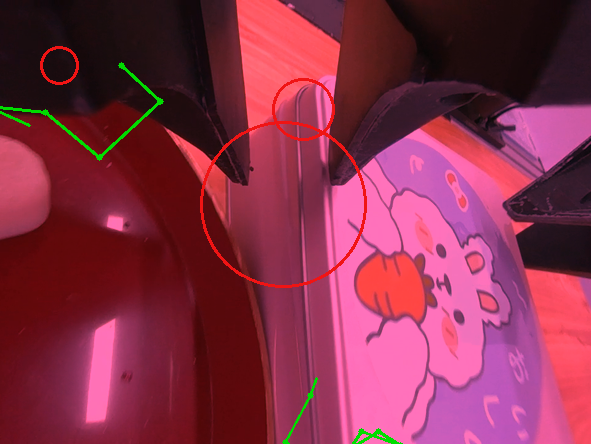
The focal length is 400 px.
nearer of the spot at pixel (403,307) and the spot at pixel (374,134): spot at pixel (374,134)
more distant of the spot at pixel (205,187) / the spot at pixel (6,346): spot at pixel (205,187)
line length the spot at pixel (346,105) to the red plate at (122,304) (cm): 10.5
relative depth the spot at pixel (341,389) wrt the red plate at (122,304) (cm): -2.1
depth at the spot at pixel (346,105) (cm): 10.2
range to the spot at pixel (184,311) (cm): 15.6
